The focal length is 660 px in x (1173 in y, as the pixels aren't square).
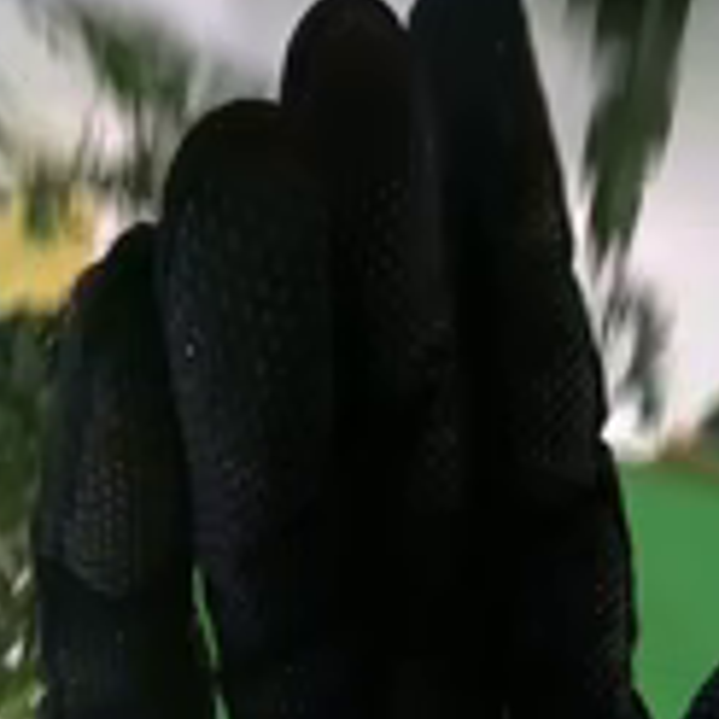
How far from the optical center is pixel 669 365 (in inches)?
10.60

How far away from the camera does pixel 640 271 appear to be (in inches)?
7.91

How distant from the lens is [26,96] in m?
0.20

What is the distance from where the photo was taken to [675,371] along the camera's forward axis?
272 mm

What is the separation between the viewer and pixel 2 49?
0.19 meters

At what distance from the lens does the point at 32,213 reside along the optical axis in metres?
0.24

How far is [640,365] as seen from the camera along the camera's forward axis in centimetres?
27.5

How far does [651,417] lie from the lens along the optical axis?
33.8cm
